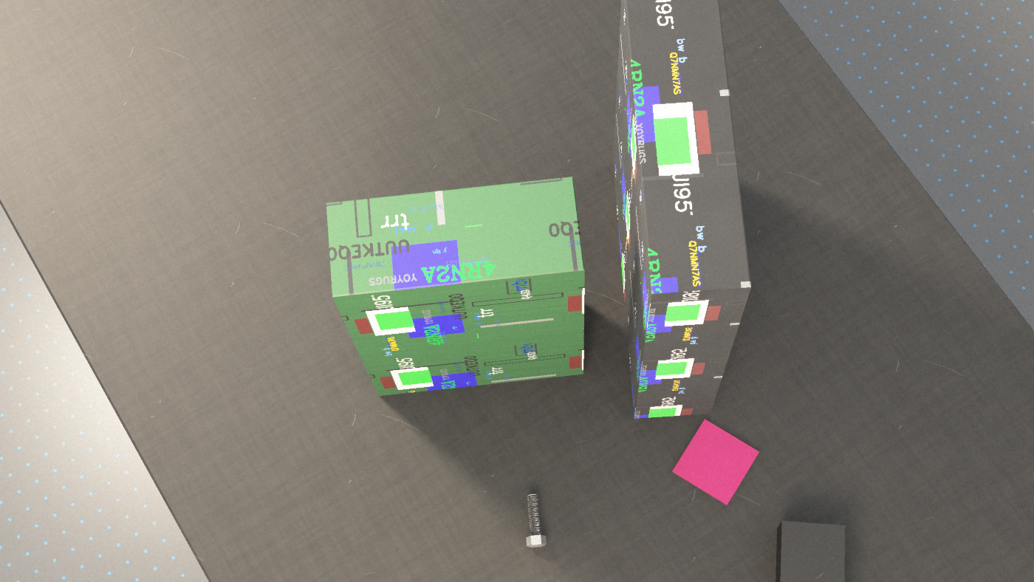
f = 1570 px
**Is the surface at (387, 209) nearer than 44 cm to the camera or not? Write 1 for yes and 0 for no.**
0

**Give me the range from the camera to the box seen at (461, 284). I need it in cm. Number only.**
96.6

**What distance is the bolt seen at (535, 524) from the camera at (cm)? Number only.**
114.3

